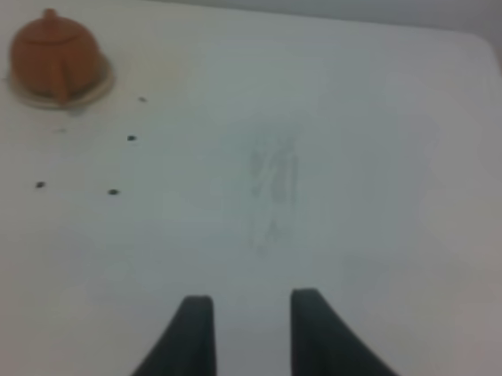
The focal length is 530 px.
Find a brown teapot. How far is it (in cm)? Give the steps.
Position in the image: (55, 57)
Endpoints: (27, 24), (81, 92)
Span in the image = √((81 − 27)² + (92 − 24)²) = 87 px
True span ≈ 8.2 cm
Distance = focal length × true span ÷ span in the image = 530 × 8.2 ÷ 87 = 50.0 cm
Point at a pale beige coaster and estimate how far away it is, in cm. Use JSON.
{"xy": [34, 100], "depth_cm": 53.7}
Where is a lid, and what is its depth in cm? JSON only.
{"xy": [52, 29], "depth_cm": 52.7}
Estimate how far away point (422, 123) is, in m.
0.547
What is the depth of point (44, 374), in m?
0.354
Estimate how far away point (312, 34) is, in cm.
65.3
